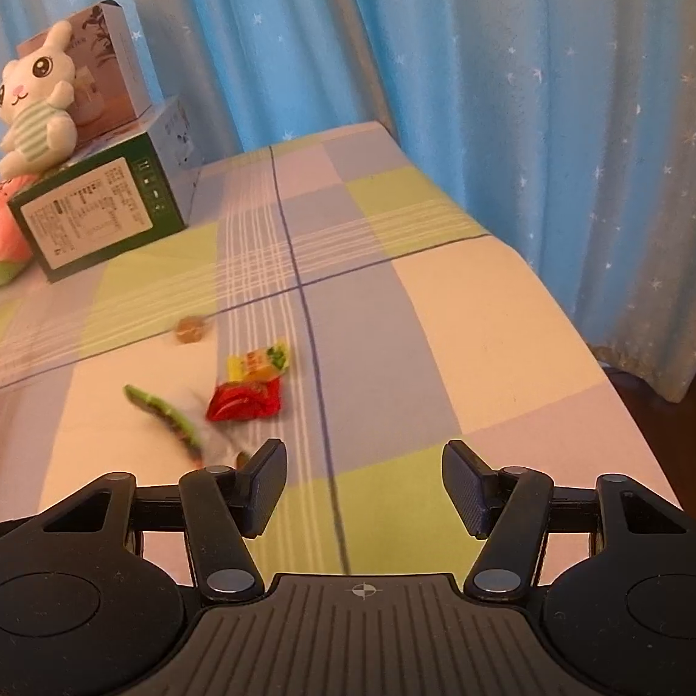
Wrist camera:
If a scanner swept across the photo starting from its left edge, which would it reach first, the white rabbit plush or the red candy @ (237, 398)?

The white rabbit plush

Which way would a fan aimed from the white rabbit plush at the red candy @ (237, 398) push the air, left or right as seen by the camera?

Right

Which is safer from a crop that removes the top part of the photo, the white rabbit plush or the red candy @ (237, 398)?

The red candy

